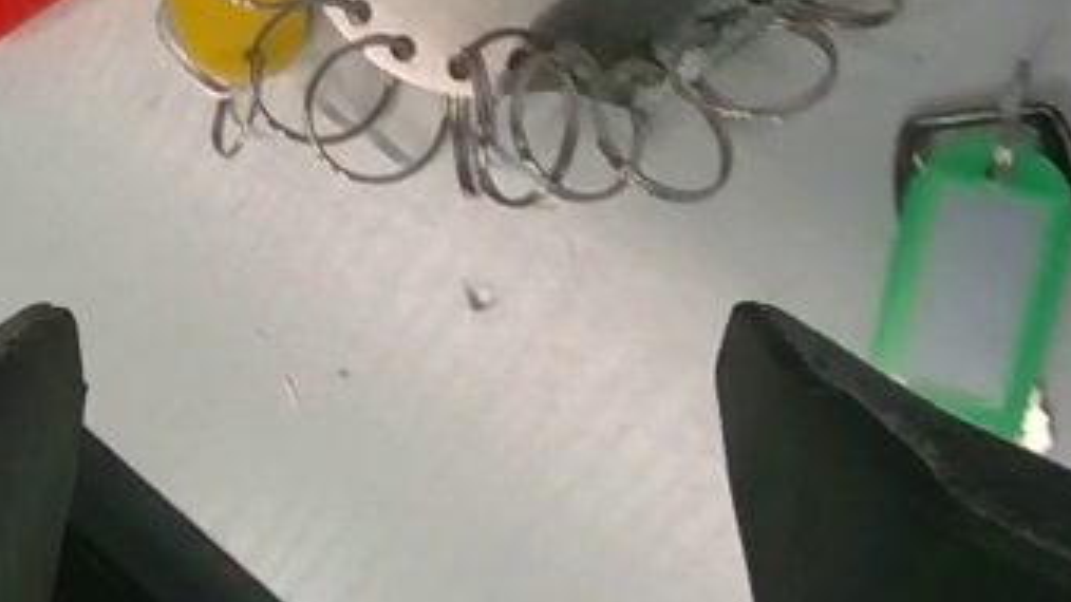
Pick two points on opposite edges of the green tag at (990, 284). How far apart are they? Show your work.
Physical span ≈ 2.2 cm
Opposite edges: (894, 260), (1060, 302)
Span in pixels = √((1060 - 894)² + (302 - 260)²) = 171 px
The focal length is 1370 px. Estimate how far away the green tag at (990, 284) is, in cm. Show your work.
Distance from the camera = focal length × physical span / span in pixels = 1370 × 2.2 / 171 = 17.6 cm
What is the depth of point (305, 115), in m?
0.21
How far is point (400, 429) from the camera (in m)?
0.23
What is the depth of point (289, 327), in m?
0.23
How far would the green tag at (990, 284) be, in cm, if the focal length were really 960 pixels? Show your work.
Distance from the camera = focal length × physical span / span in pixels = 960 × 2.2 / 171 = 12.4 cm
